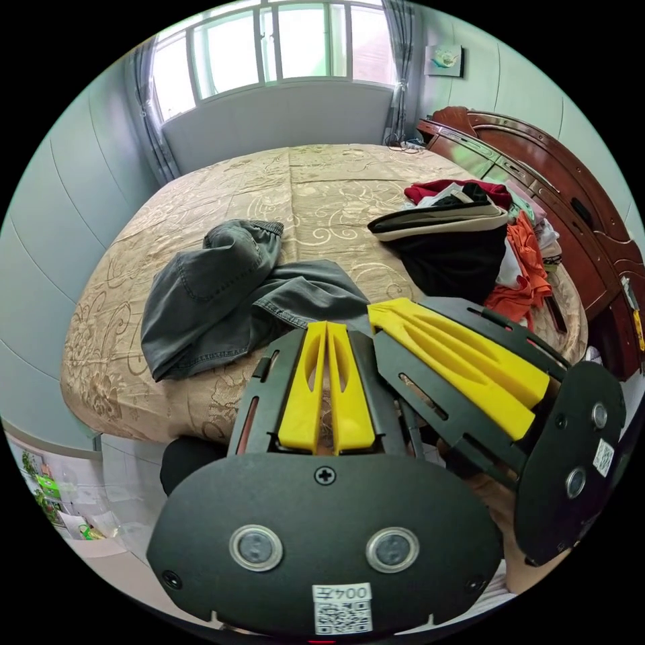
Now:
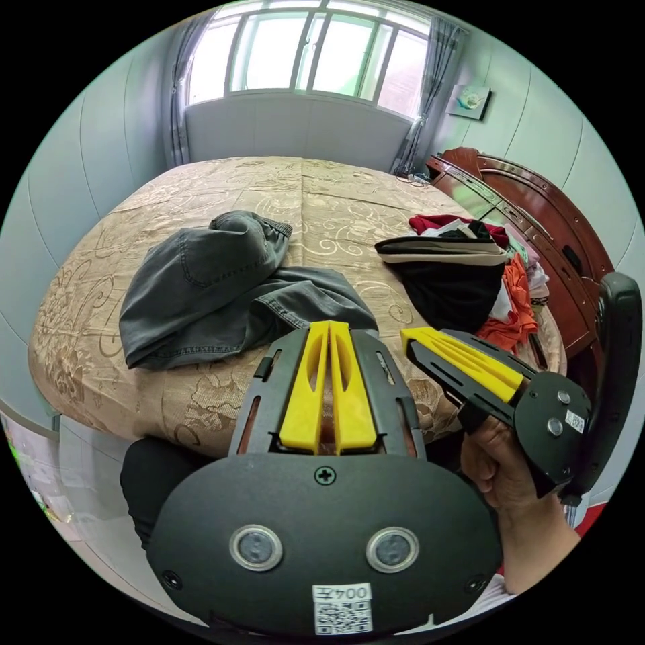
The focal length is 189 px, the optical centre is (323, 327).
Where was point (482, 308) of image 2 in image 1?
[486, 276]
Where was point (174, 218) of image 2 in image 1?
[174, 236]
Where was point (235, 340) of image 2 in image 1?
[243, 343]
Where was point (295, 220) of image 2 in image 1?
[286, 215]
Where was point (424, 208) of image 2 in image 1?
[421, 175]
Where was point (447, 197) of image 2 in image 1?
[444, 159]
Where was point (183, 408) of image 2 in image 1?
[206, 408]
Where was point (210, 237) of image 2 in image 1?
[203, 256]
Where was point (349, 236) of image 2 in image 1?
[342, 220]
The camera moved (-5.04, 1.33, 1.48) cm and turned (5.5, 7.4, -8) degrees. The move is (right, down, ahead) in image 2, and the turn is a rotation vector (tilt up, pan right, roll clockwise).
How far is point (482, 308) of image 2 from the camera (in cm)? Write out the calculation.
Match in image 1: (486, 276)
Lens distortion: too large to triangulate
Depth by eye ≈ 35.1 cm
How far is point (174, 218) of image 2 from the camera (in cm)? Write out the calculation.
Match in image 1: (174, 236)
Lens distortion: too large to triangulate
Depth by eye ≈ 48.3 cm
